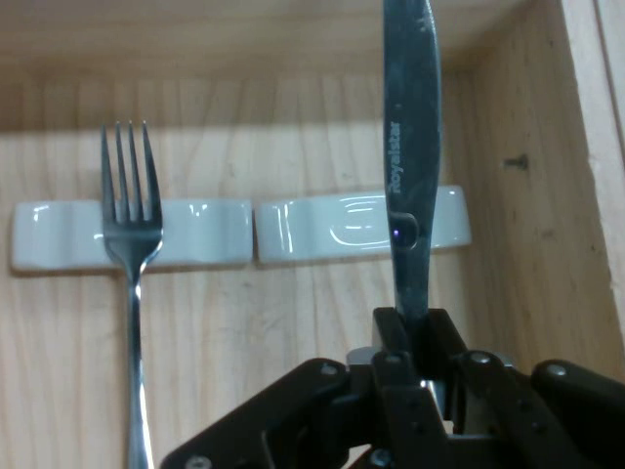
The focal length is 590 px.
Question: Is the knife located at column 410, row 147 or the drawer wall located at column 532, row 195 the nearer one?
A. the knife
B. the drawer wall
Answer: A

